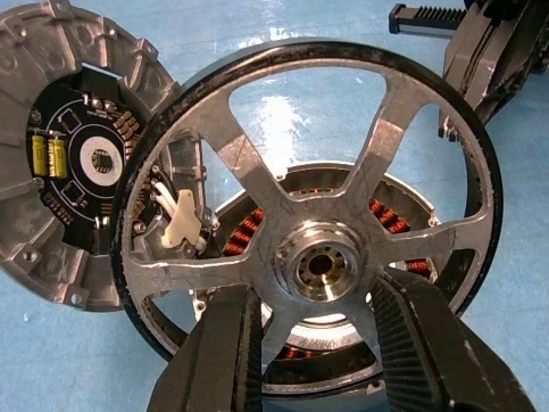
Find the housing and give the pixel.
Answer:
[331,373]

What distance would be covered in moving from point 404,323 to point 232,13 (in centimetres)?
29.2

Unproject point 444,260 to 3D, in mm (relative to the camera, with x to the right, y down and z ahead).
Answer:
(42, 13, 108)

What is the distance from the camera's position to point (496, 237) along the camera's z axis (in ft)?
0.325

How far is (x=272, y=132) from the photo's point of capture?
0.802 ft

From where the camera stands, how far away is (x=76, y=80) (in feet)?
0.450

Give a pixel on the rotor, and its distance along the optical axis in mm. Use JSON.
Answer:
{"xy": [315, 270], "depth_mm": 95}

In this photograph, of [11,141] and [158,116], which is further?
[11,141]

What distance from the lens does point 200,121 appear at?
0.082 metres

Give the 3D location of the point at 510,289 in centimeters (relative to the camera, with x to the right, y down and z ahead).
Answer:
(9.7, 3.5, 18.1)

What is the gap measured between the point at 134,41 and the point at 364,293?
0.117 meters

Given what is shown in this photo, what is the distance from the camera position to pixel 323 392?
5.12 inches

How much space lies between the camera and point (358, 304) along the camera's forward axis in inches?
3.85

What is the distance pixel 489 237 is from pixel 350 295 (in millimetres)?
34

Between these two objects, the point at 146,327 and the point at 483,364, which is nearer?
the point at 483,364

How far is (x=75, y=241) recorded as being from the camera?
0.129m

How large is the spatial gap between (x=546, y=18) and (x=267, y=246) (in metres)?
0.158

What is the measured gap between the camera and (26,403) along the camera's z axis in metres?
0.170

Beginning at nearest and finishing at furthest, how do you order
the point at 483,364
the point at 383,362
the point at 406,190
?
the point at 483,364
the point at 383,362
the point at 406,190
